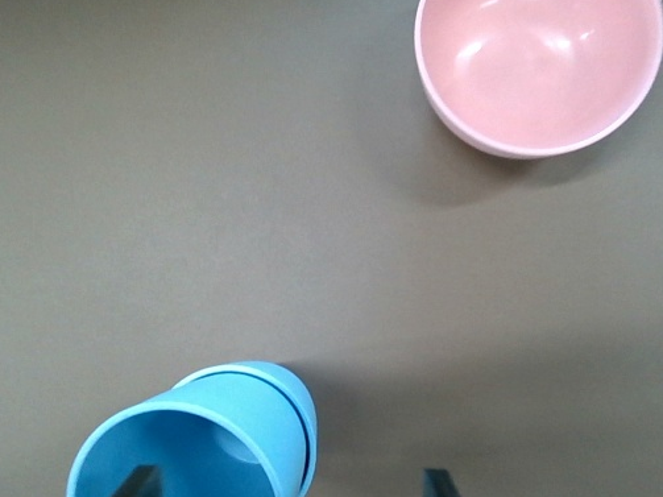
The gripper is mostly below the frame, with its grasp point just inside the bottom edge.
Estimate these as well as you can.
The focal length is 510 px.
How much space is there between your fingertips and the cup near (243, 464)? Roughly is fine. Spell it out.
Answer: twelve centimetres
